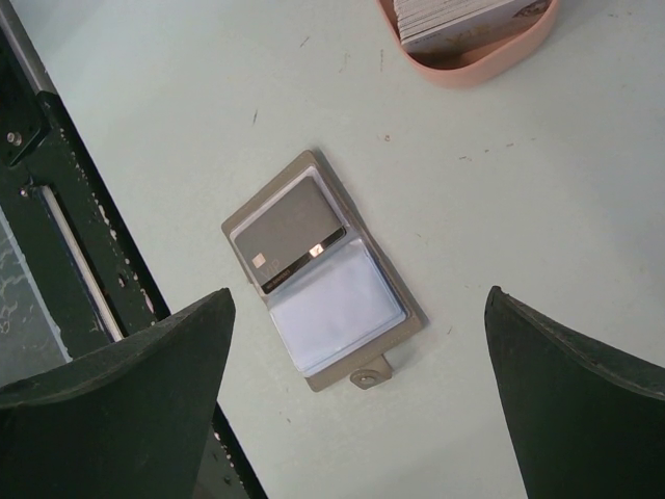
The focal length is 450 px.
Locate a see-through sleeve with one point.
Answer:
[339,307]

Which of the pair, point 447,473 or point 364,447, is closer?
point 447,473

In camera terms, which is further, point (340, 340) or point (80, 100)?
point (80, 100)

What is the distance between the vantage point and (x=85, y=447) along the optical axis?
0.072m

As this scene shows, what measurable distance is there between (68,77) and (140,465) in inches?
19.02

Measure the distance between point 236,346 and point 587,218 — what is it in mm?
285

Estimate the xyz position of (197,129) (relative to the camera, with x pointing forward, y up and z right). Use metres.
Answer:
(0.395, 0.104, -0.116)

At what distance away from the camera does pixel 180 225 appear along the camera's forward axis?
40.7cm

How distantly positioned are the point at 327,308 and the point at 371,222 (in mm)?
71

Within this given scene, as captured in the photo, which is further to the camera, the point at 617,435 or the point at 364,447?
the point at 364,447

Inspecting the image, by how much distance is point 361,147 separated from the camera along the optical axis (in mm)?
333

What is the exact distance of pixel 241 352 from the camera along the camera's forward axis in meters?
0.383

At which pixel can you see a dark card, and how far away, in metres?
(287, 234), 0.347 metres

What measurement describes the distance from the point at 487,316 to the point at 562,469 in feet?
0.194

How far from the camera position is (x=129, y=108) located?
0.427 meters

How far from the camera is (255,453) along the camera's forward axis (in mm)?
380

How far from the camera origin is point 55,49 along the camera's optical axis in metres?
0.466

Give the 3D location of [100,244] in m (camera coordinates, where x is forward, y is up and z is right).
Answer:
(0.445, 0.004, -0.223)

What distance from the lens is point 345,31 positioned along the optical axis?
336 millimetres
